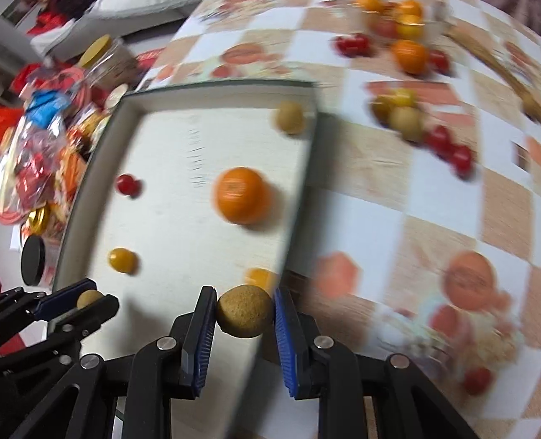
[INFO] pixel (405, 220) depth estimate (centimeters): 16.3
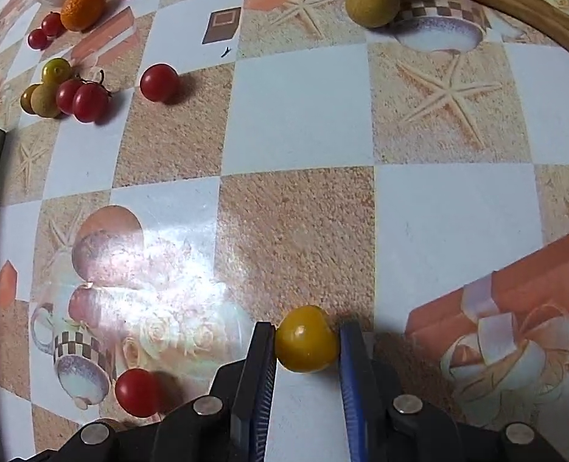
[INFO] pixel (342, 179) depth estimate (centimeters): 14.6
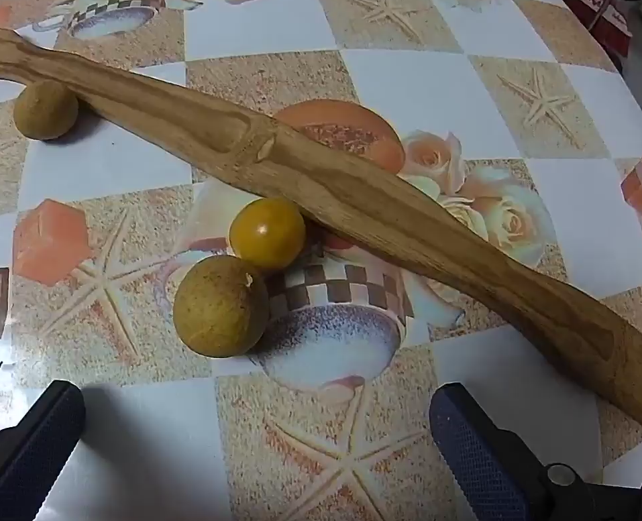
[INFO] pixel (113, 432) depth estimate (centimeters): 10.0
